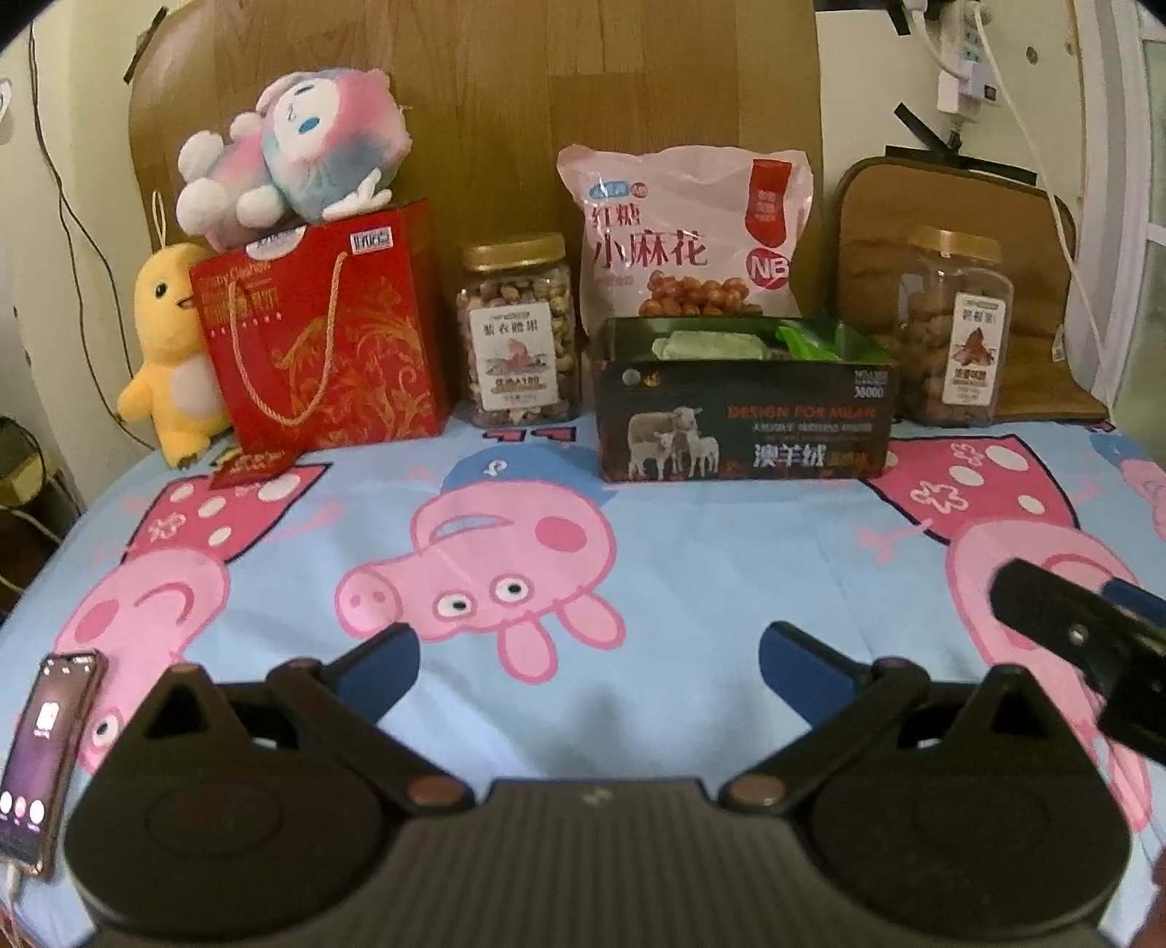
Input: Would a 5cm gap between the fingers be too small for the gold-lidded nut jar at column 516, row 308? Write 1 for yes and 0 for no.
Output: 1
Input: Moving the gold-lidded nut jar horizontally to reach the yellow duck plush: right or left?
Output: Left
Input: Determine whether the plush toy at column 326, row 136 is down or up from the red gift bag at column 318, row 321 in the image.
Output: Up
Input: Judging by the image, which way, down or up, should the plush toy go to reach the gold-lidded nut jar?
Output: Down
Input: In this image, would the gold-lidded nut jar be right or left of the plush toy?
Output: Right
